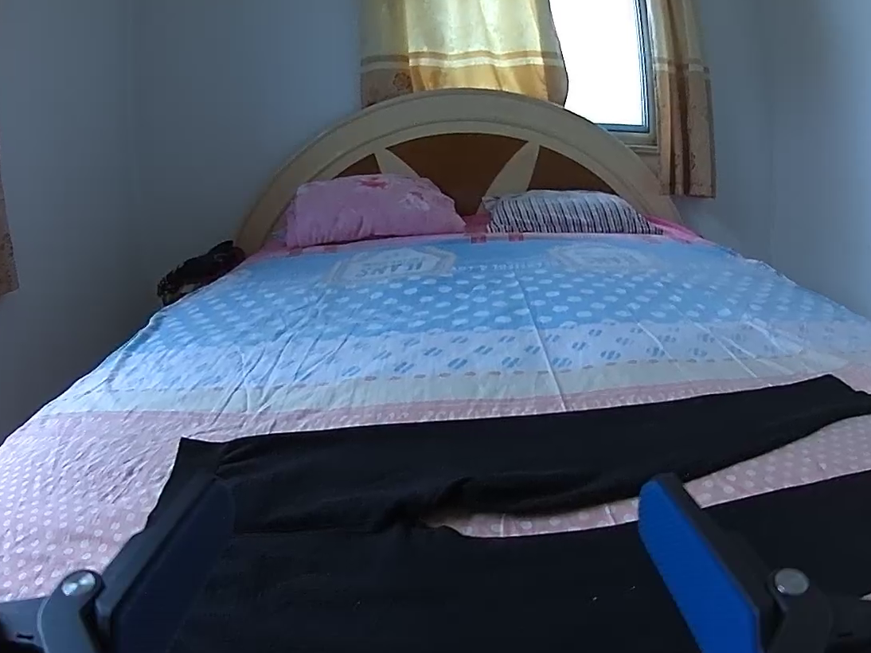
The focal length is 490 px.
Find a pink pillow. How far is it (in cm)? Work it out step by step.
Location: (369, 204)
Opposite edges: (286, 215), (451, 199)
Apparent size = √((451 - 286)² + (215 - 199)²) = 166 px
Real size ≈ 58.3 cm
Distance from the camera = focal length · real size / apparent size = 490 · 58.3 / 166 = 172.1 cm
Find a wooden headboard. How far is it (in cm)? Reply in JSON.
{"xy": [475, 142], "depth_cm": 188.1}
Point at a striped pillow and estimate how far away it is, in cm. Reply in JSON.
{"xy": [533, 211], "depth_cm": 169.5}
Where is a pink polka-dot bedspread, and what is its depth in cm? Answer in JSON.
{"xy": [72, 484], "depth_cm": 43.0}
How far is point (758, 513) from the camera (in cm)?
33.3
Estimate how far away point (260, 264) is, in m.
1.45
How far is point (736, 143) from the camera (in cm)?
185.4
